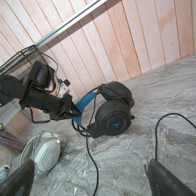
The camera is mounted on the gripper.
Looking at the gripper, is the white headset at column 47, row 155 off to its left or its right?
Left.
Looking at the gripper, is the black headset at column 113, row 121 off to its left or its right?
Right.
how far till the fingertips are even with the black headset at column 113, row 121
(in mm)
I'd say 178 millimeters.
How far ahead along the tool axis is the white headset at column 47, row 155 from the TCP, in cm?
21.8 centimeters or so.
